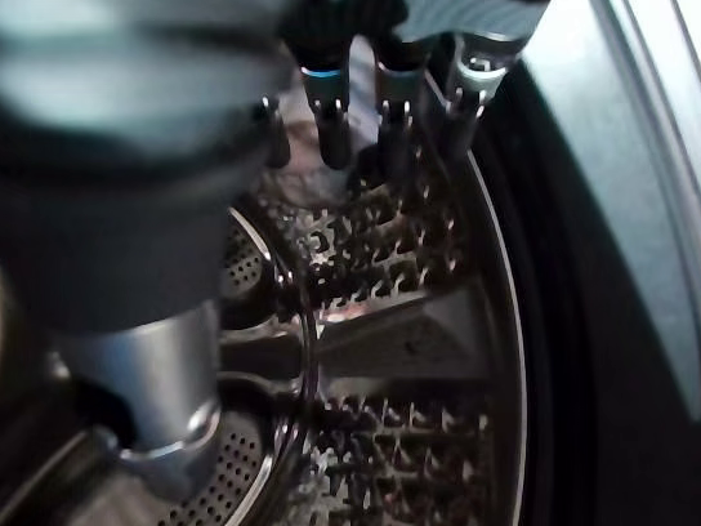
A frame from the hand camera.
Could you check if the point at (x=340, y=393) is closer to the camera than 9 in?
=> No.
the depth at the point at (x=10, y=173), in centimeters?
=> Approximately 5.0 cm.
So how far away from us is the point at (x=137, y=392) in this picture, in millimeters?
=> Approximately 76 mm.
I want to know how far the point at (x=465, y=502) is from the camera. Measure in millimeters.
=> Approximately 302 mm.
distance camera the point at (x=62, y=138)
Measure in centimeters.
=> Approximately 4.8 cm.
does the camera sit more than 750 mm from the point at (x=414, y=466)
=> No.
